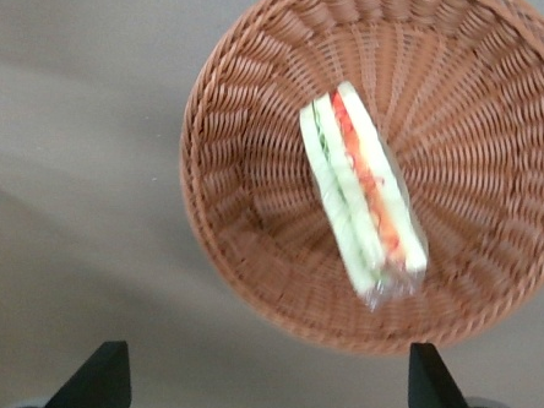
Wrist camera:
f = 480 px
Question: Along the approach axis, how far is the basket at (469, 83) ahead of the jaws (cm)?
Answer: 21.2

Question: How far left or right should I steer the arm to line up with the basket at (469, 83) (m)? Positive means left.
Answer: -0.134

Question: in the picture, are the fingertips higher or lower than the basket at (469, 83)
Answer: lower

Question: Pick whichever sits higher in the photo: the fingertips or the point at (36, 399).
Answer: the fingertips

